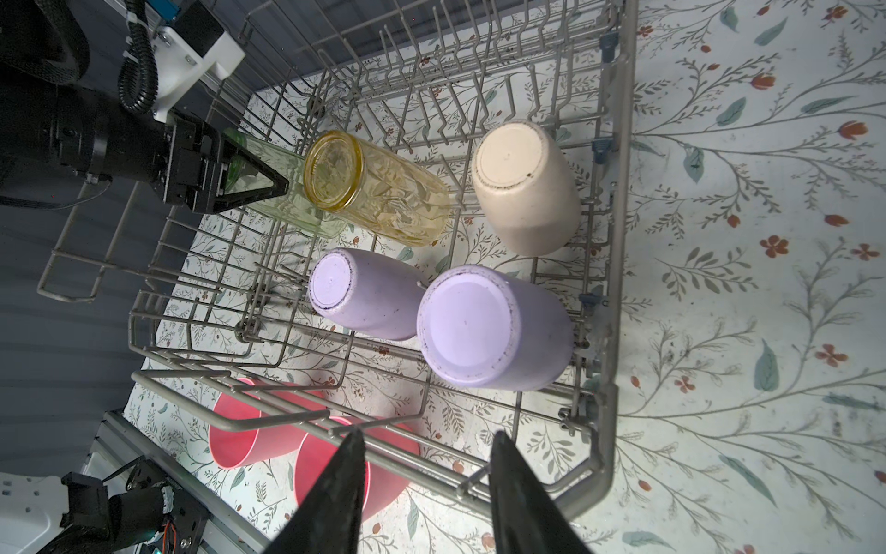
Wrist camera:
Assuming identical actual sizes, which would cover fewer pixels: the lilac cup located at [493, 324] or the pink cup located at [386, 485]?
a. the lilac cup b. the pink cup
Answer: b
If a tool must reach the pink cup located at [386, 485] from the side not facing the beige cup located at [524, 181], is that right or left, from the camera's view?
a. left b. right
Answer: a
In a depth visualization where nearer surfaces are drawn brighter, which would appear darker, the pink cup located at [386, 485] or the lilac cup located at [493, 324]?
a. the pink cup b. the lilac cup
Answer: a
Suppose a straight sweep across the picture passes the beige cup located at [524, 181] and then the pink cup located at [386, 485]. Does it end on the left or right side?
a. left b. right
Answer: a
